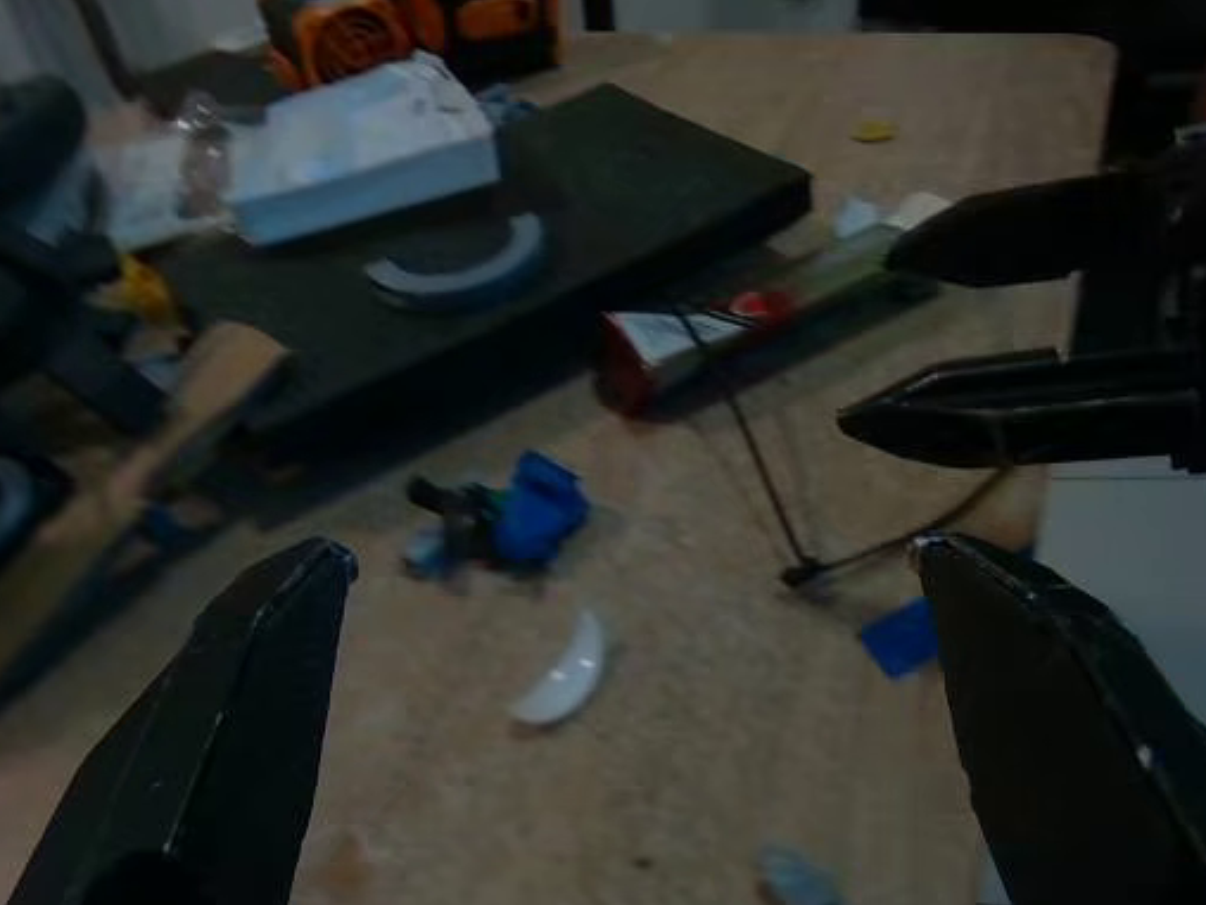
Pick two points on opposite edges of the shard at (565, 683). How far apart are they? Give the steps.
Physical size ≈ 3.6 cm
Opposite edges: (532, 729), (606, 627)
Apparent size = sqrt((606 - 532)^2 + (729 - 627)^2) = 126 px
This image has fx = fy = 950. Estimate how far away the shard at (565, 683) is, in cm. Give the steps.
Depth = focal length * physical size / apparent size = 950 * 3.6 / 126 = 27.1 cm
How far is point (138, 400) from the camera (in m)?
0.301
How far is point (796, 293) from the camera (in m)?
0.341
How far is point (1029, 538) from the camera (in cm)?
27.5
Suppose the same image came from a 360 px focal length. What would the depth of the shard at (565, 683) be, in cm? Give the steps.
Depth = focal length * physical size / apparent size = 360 * 3.6 / 126 = 10.3 cm
